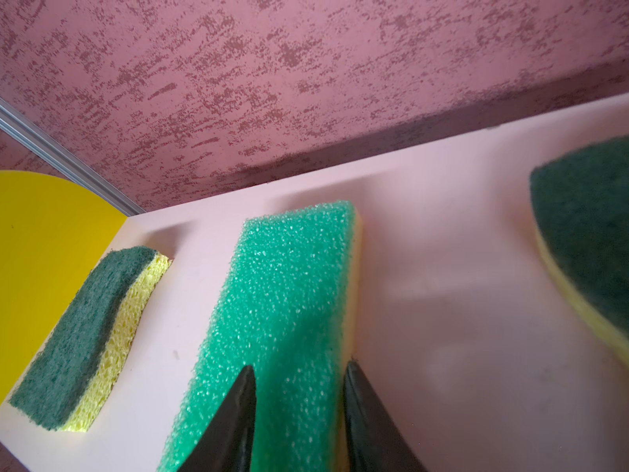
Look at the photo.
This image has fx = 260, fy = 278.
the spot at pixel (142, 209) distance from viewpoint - 65.0 centimeters
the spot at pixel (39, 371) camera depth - 16.4 centimeters
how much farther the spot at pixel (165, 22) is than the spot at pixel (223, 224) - 7.6 centimeters
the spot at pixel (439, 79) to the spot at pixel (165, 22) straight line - 30.6 centimeters
